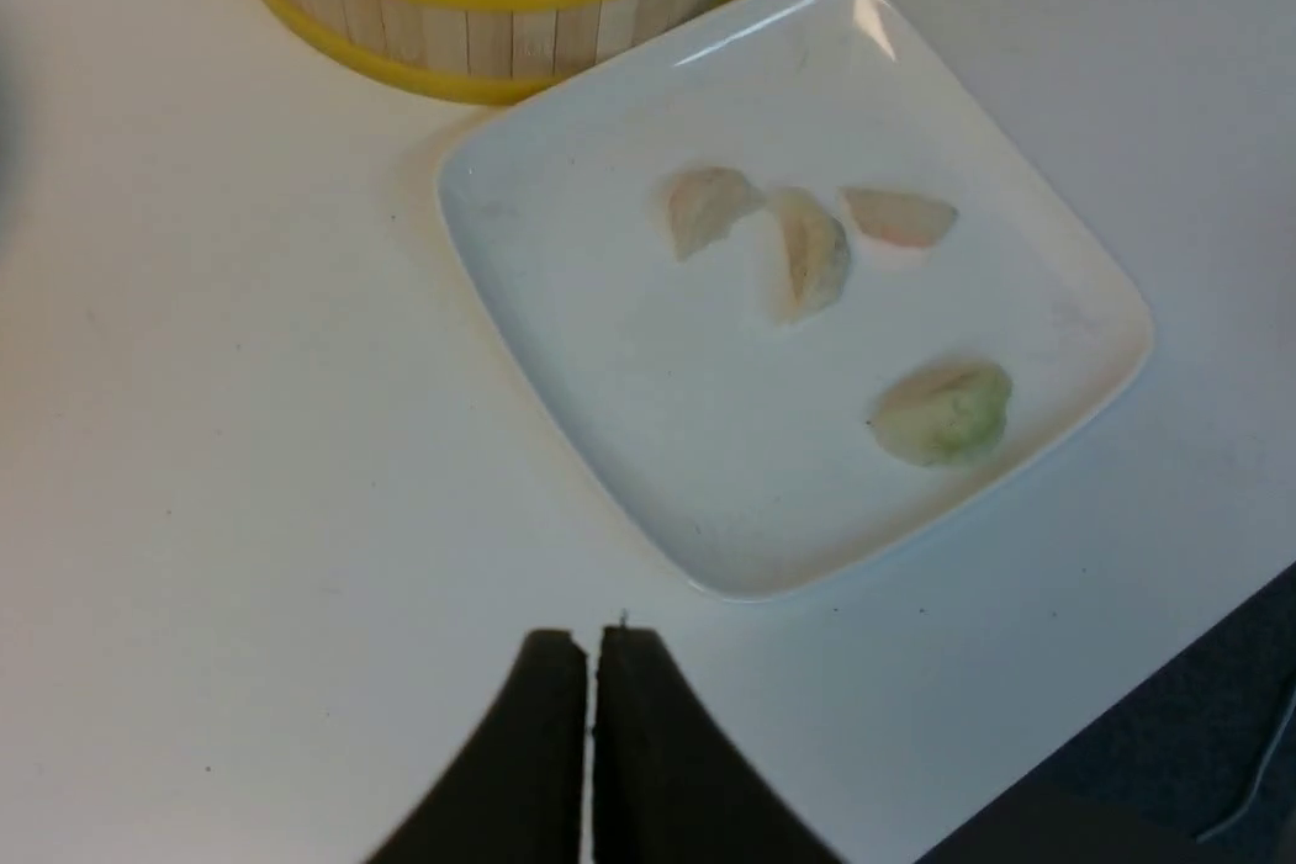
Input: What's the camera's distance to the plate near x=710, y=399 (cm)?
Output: 44.2 centimeters, roughly.
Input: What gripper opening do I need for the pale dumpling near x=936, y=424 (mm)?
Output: About 50 millimeters.
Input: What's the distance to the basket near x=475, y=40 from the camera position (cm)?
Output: Maybe 45.3 centimeters.
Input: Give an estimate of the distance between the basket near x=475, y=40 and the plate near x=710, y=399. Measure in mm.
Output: 175 millimeters or so.
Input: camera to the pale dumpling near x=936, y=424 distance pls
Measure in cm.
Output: Estimated at 42.7 centimeters.
